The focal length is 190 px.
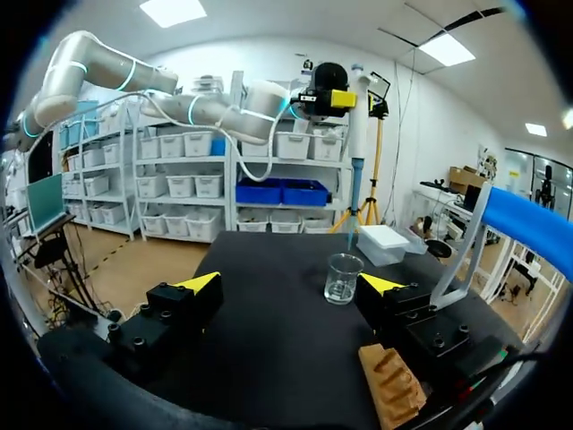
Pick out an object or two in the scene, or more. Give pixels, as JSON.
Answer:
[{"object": "beaker", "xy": [342, 278]}]

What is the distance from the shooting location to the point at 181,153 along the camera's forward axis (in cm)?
159.6

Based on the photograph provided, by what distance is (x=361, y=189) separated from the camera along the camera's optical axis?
228.7 centimetres

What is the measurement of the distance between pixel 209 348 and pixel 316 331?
17.0 centimetres

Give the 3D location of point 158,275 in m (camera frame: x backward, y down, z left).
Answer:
(-1.307, 0.586, 1.178)

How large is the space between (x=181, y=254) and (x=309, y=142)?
1695mm

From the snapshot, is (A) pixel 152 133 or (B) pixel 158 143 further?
(A) pixel 152 133

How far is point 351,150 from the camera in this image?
0.807ft

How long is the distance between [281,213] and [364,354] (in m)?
1.840

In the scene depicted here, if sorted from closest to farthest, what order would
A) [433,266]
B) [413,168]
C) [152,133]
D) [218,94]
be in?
[433,266], [218,94], [152,133], [413,168]

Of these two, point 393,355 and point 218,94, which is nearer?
point 393,355

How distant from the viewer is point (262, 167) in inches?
85.71

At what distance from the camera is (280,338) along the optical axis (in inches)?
9.56

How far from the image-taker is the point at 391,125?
2.088m

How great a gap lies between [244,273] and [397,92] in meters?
2.838

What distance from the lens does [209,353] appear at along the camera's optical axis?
194 millimetres

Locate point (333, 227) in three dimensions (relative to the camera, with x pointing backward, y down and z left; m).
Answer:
(-1.752, 0.173, -0.409)

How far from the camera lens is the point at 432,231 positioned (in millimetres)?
2012
